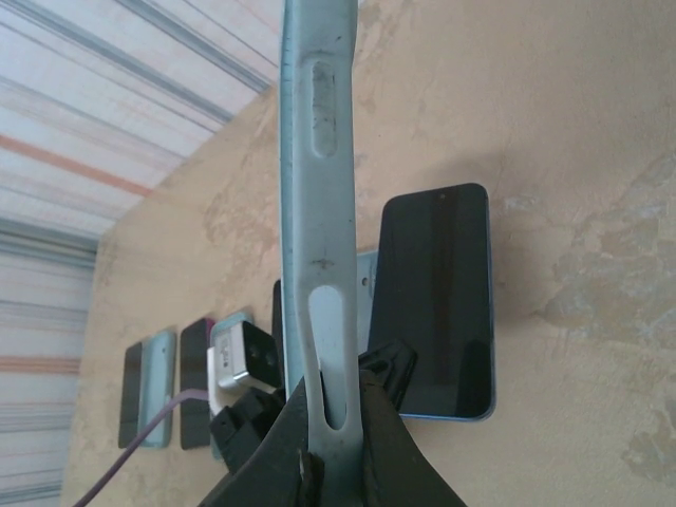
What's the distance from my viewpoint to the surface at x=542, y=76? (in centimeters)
29.6 centimeters

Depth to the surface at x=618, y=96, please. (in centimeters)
25.8 centimeters

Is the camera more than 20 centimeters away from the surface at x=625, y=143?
yes

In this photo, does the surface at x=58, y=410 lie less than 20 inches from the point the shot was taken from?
no

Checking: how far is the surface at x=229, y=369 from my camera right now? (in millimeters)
252 millimeters

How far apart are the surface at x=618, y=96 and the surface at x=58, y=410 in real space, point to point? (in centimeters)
101.2 centimeters

